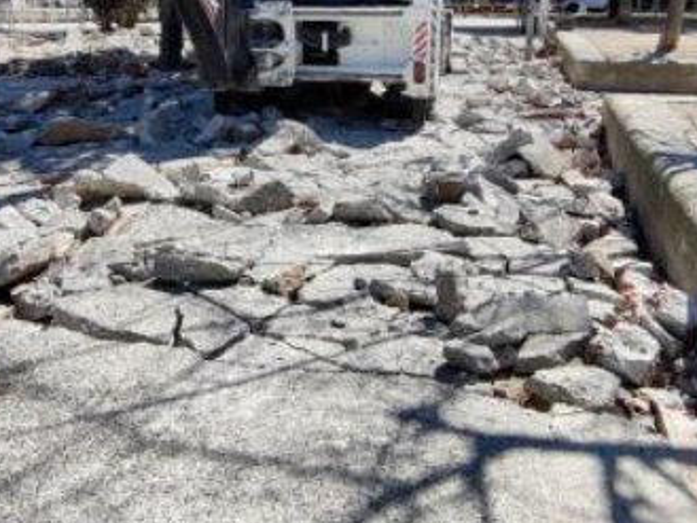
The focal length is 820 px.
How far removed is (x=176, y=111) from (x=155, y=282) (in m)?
4.50

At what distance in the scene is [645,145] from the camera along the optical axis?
16.9 feet

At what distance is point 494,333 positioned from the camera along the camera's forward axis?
3383 millimetres

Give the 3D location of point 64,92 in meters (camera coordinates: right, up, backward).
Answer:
(-3.48, 2.08, -9.74)

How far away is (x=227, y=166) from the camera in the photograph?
6.18 meters

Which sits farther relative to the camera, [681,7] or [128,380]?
[681,7]

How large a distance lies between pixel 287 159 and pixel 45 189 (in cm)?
182

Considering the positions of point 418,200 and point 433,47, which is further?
point 433,47

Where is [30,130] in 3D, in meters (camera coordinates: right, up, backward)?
(-3.09, 1.28, -7.77)

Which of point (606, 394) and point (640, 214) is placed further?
point (640, 214)

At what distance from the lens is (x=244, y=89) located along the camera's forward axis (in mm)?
7642

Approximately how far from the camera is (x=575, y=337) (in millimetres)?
3378

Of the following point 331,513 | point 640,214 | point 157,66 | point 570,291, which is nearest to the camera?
point 331,513

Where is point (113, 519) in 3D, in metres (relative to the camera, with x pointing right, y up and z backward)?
(-0.68, -0.73, -2.46)

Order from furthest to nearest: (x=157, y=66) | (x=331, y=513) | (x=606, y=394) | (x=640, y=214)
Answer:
(x=157, y=66)
(x=640, y=214)
(x=606, y=394)
(x=331, y=513)

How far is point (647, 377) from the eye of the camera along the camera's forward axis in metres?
3.32

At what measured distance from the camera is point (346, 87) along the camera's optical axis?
934 cm

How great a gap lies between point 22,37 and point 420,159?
51.9ft

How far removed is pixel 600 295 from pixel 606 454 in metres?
1.11

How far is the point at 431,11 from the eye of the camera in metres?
7.34

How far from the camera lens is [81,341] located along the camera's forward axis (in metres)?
3.54

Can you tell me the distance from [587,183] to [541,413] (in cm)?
305

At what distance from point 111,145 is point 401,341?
182 inches
